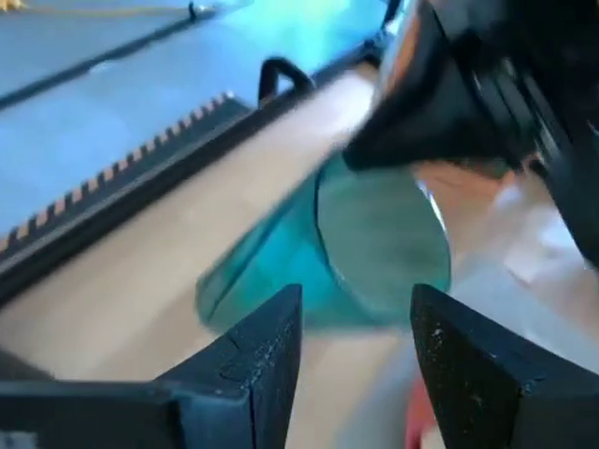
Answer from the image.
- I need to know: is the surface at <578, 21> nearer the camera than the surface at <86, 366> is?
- yes
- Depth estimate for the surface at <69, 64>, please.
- about 176 centimetres
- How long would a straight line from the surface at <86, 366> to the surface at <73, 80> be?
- about 171 centimetres
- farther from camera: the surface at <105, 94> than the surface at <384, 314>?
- yes
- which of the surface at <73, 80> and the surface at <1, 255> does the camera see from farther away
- the surface at <73, 80>
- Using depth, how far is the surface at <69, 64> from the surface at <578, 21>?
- about 204 centimetres
